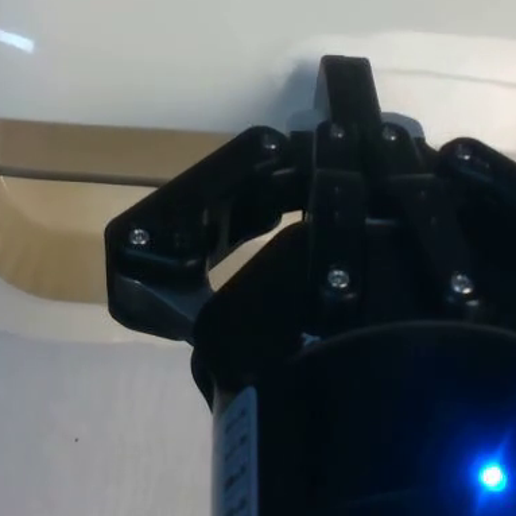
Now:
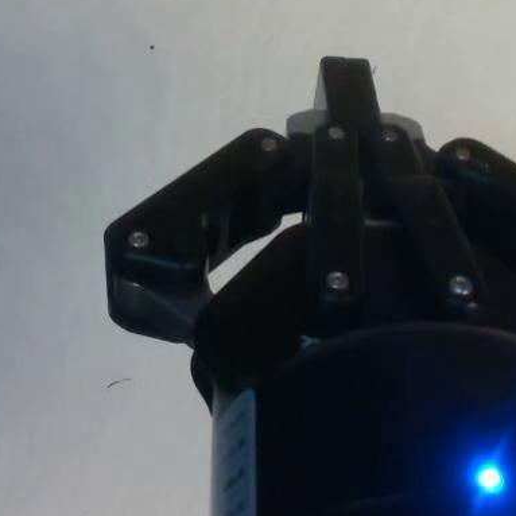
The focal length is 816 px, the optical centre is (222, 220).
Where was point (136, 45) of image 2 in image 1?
[65, 440]
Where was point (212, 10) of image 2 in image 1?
[118, 410]
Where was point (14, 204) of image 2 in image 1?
out of view
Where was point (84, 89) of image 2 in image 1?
[28, 477]
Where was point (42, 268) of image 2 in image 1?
out of view
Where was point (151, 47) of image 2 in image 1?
[76, 440]
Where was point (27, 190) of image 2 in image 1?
out of view
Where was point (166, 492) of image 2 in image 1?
out of view
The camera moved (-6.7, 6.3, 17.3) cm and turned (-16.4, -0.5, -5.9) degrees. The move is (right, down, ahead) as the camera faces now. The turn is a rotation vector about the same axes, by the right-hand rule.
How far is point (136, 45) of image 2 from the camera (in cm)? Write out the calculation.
Same point in image 1: (65, 440)
Lens distortion: small
Corrected for the turn = (65, 440) rotated by (16.4, 0.5, 5.9) degrees = (68, 185)
Shift in y = 185 - 45 = 140 px
Pixels from centre = 185 - 220 = -35 px
Depth = (focal length × move down - pixels from centre × move ahead) / shift = (816 × 6.3 - (-35) × 17.3) / 140 = (5140.8 - (-605.5)) / 140 = 5746.3 / 140 = 41.0 cm
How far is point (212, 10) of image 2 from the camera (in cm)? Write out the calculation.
Same point in image 1: (118, 410)
Lens distortion: small
Corrected for the turn = (118, 410) rotated by (16.4, 0.5, 5.9) degrees = (121, 162)
Shift in y = 162 - 10 = 152 px
Pixels from centre = 162 - 220 = -58 px
Depth = (focal length × move down - pixels from centre × move ahead) / shift = (816 × 6.3 - (-58) × 17.3) / 152 = (5140.8 - (-1003.4)) / 152 = 6144.2 / 152 = 40.4 cm
